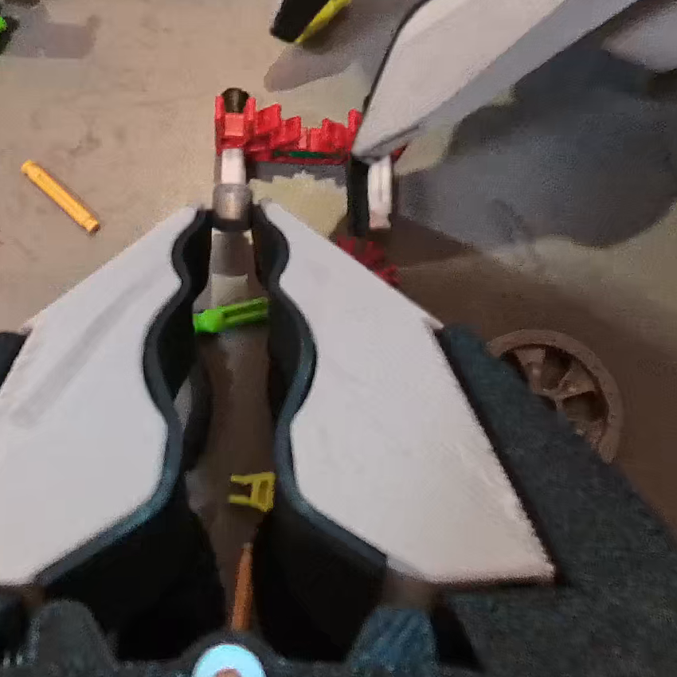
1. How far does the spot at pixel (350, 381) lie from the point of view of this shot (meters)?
0.088m
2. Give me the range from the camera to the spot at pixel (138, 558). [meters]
0.069m
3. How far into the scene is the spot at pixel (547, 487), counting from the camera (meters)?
0.078m
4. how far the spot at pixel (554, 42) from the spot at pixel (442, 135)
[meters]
0.069m
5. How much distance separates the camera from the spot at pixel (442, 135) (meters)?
0.176m
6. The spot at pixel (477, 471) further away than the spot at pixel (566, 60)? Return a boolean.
false
